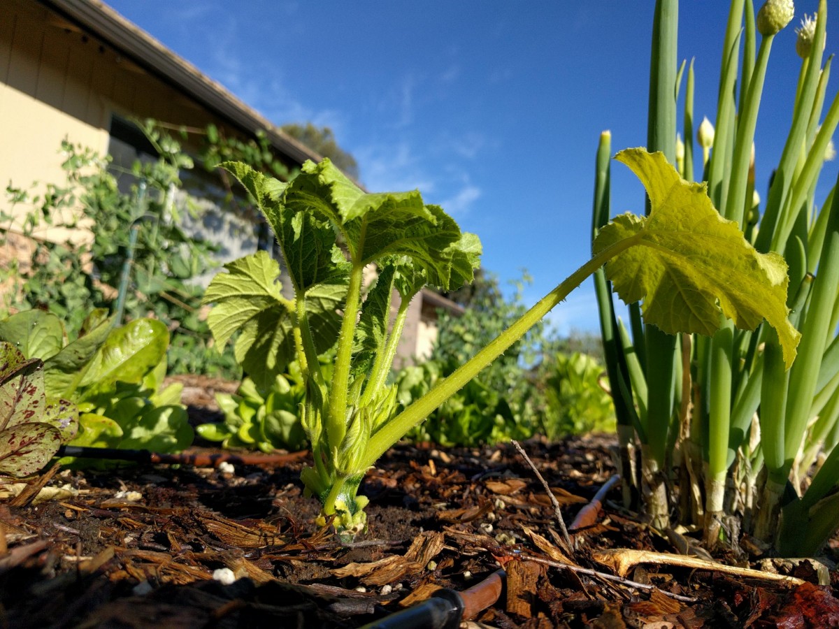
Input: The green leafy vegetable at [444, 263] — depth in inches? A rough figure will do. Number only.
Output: 15
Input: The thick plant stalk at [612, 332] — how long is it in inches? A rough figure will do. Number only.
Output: 12
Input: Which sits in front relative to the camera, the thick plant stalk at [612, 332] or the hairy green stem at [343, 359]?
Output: hairy green stem
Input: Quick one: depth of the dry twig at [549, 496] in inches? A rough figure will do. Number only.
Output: 17
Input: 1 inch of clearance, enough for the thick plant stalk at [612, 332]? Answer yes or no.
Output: yes
